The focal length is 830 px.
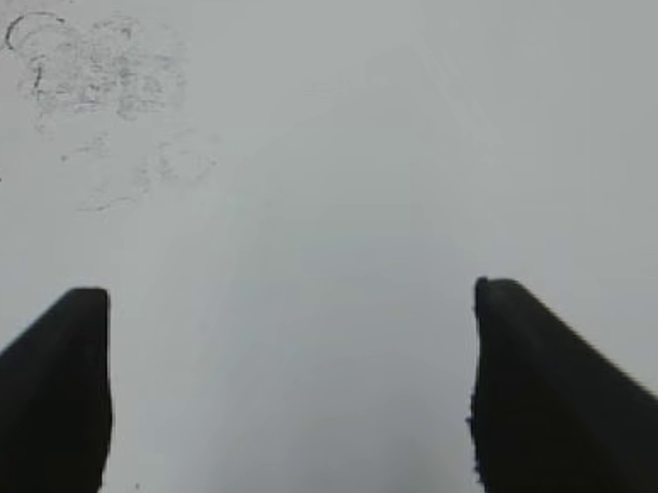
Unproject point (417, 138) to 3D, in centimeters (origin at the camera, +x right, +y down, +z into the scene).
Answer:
(4.2, -5.1, 39.4)

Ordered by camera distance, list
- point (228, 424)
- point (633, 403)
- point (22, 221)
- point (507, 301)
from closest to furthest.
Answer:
point (633, 403)
point (507, 301)
point (228, 424)
point (22, 221)

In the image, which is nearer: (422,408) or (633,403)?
(633,403)

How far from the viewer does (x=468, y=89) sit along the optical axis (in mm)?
410

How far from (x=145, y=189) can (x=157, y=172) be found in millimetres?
10

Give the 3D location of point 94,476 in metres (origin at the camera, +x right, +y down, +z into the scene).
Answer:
(-0.031, 0.030, 0.111)

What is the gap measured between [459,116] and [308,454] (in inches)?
6.97

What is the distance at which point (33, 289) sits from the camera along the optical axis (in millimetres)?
340

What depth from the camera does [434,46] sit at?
0.421 meters

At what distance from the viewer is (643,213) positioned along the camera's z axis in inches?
15.18

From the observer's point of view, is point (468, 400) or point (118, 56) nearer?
point (468, 400)

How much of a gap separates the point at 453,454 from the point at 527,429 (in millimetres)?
236

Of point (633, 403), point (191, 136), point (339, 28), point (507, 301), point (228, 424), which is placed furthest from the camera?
point (339, 28)

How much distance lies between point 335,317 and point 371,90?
0.397 ft

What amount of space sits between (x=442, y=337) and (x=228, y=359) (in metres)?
0.088

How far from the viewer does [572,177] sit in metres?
0.391

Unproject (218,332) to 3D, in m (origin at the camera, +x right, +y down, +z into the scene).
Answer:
(-0.045, 0.034, 0.340)

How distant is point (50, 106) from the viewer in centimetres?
38.3

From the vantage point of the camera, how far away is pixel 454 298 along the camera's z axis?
357 mm

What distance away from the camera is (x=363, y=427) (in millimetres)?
328

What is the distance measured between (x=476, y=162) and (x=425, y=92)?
0.045m

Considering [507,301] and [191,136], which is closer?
[507,301]

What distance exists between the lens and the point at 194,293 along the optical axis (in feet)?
1.136
